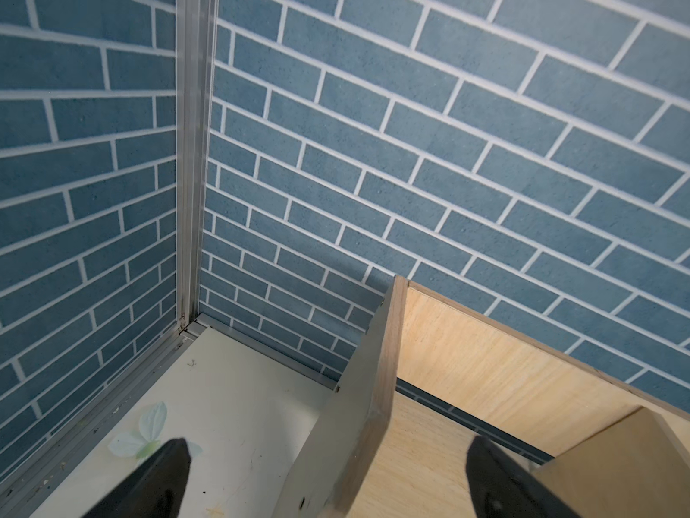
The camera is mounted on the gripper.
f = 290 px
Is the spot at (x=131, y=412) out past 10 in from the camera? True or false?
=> True.
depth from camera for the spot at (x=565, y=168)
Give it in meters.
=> Looks like 0.350 m.
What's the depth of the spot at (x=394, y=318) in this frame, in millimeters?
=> Around 189 mm.
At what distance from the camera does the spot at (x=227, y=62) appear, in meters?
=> The camera is 0.393 m from the spot at (x=227, y=62).
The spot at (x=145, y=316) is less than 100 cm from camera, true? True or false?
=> True.
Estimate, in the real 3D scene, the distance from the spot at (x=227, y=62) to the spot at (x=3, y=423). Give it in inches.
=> It comes to 20.0 in.
